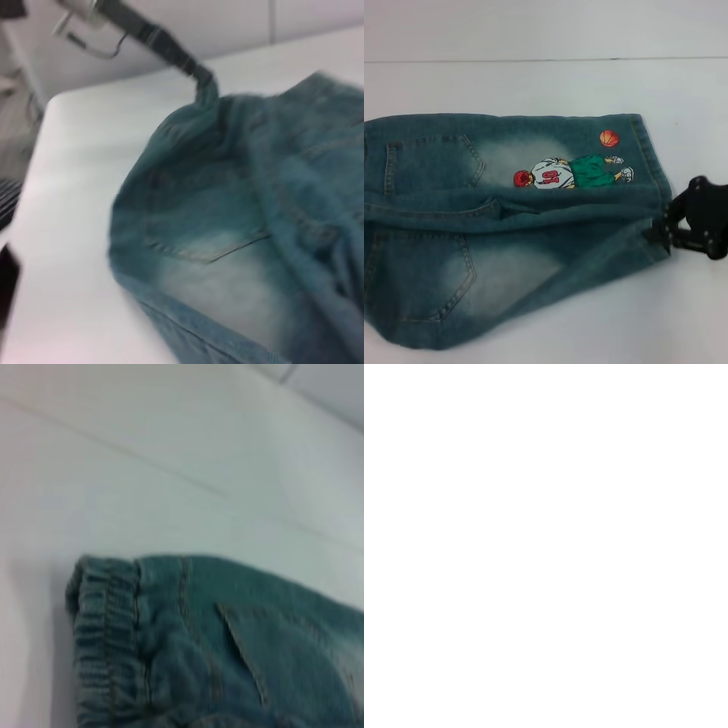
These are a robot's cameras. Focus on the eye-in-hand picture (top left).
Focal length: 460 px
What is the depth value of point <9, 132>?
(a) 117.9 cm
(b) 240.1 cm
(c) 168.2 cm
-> (b) 240.1 cm
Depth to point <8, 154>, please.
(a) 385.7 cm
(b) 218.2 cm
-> (b) 218.2 cm
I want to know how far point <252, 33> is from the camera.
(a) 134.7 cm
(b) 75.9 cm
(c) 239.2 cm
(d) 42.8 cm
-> (b) 75.9 cm
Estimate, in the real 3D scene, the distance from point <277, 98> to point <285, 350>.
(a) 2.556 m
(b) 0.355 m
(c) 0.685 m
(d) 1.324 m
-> (b) 0.355 m
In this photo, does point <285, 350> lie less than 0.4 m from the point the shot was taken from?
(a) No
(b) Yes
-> (b) Yes
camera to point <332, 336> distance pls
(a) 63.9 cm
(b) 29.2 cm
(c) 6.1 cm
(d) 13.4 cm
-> (b) 29.2 cm
